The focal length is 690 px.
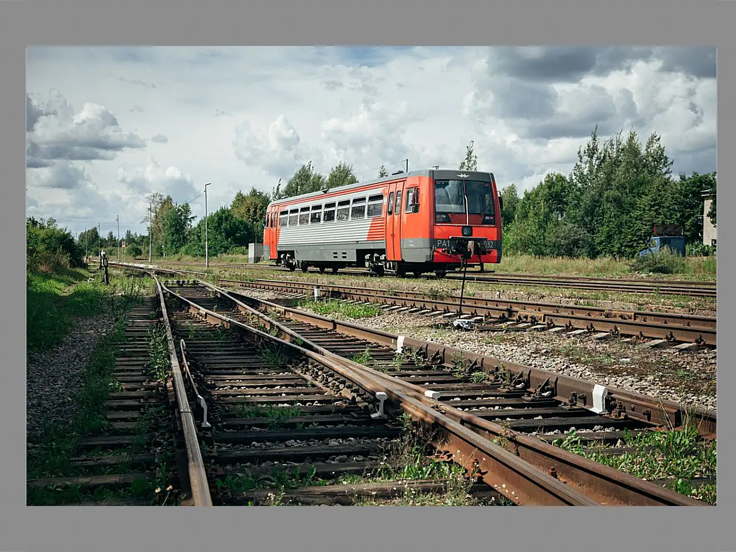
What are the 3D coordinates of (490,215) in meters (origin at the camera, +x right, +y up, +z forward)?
(2.86, 1.42, 16.10)

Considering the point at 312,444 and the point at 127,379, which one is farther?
the point at 127,379

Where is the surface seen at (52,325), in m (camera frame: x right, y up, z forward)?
(-4.11, -0.65, 8.97)

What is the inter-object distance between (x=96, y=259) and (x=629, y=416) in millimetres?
54328

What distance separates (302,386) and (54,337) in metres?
4.05

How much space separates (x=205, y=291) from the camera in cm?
1904

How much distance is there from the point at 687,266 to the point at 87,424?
53.0 ft

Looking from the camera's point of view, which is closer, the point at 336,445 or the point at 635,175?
the point at 336,445

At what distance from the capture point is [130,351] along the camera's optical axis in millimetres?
8092

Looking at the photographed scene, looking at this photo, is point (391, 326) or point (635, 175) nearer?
point (391, 326)

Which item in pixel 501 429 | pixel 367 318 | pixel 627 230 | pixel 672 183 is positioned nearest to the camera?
pixel 501 429

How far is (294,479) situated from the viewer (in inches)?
145

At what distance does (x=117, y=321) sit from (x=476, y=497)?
30.7 ft

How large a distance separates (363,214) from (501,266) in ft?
29.8

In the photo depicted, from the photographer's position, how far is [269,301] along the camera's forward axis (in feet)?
48.2

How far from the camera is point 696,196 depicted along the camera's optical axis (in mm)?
10288

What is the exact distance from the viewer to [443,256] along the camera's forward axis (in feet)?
51.9

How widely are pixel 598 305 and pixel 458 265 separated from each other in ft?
16.4

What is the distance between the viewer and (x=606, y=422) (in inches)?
188

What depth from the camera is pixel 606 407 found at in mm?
4999

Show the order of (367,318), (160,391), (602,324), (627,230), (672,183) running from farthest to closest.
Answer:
(627,230)
(672,183)
(367,318)
(602,324)
(160,391)

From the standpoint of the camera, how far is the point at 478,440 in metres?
3.72

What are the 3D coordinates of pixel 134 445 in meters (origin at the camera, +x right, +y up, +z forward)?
(-1.44, -1.05, 4.24)
